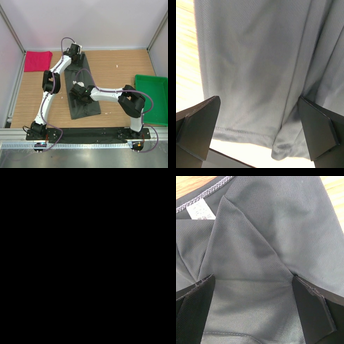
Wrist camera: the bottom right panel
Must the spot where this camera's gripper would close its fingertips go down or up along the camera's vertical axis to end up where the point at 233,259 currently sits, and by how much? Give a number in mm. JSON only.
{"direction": "up", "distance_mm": 19}

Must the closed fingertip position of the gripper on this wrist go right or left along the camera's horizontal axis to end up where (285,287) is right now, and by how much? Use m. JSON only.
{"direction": "right", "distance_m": 0.033}

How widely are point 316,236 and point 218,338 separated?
0.162 meters

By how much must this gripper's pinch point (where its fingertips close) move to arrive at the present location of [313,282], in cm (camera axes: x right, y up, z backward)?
(6.5, -0.6, -0.3)

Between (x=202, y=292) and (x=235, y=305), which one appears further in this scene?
(x=235, y=305)

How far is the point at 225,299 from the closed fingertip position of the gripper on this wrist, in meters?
0.041

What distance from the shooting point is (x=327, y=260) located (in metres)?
0.147

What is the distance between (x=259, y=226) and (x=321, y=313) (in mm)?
94

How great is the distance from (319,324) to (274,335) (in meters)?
0.084

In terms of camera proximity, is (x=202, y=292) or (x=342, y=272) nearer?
(x=202, y=292)

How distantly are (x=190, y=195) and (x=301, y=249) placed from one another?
125 millimetres

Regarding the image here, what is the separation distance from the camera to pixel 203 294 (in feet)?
0.373

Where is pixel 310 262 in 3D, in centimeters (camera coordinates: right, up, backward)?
(5.4, -0.3, -14.7)

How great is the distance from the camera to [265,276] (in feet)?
0.475

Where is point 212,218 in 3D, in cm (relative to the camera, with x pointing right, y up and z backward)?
(-4.9, 4.3, -14.0)

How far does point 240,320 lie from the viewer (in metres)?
0.157

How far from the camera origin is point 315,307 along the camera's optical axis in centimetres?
9.4

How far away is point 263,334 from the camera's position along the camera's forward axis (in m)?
0.159

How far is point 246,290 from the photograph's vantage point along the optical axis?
0.149 m

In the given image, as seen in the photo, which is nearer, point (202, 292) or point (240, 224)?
point (202, 292)

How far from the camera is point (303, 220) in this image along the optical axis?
0.453 feet

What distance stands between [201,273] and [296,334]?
0.403 ft

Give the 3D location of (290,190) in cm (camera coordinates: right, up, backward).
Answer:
(3.0, 6.8, -13.4)

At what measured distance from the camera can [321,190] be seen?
0.435 ft

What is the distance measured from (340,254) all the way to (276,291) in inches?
3.07
